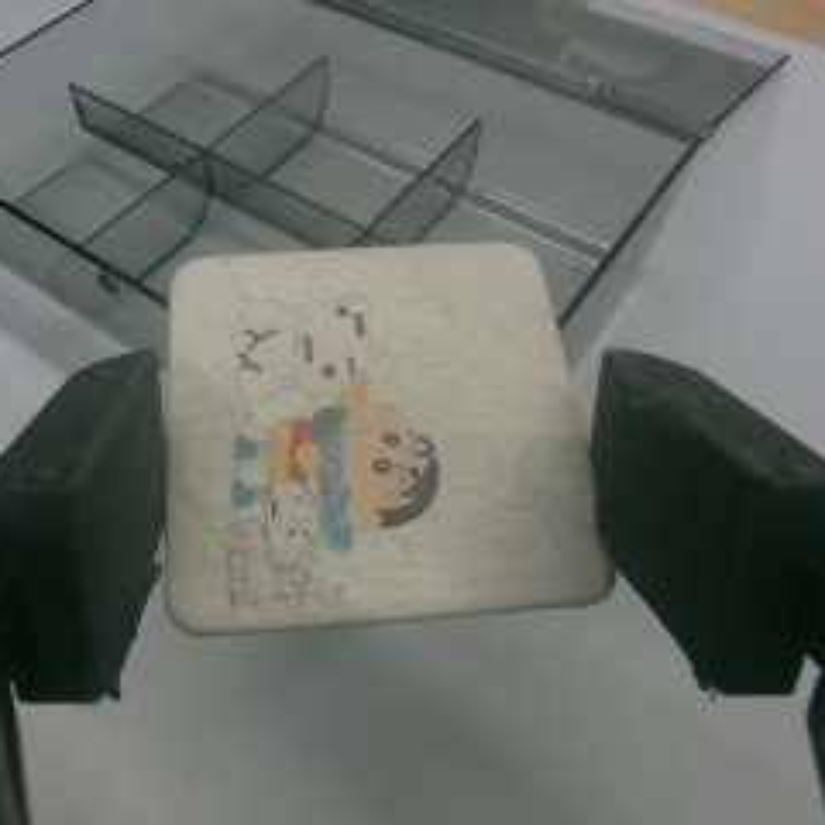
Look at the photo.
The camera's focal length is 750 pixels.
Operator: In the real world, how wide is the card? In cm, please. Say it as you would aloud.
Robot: five centimetres
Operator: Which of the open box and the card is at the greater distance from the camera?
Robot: the open box
